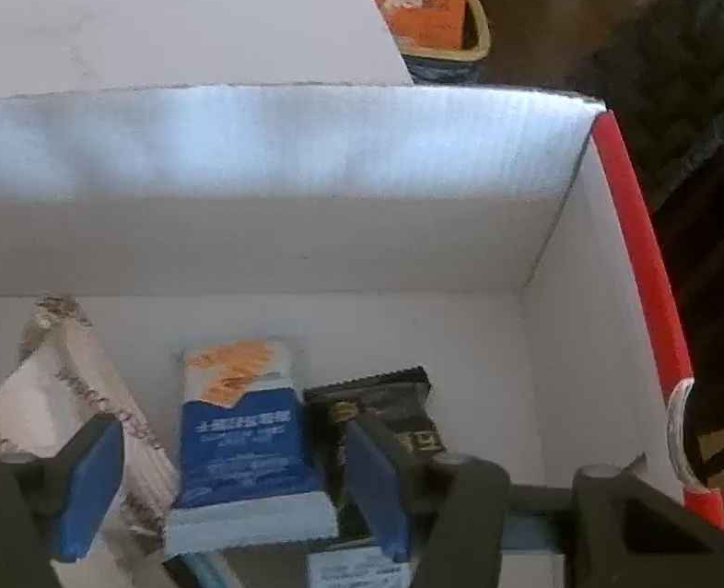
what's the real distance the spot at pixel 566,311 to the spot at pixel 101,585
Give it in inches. 6.8 in.
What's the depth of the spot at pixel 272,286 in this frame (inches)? 10.8 in.
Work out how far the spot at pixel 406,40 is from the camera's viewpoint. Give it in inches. 44.3 in.
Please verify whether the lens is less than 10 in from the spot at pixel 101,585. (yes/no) Yes.
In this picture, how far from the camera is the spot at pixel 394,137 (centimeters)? 21.1 cm.
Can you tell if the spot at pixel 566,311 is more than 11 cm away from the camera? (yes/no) Yes.
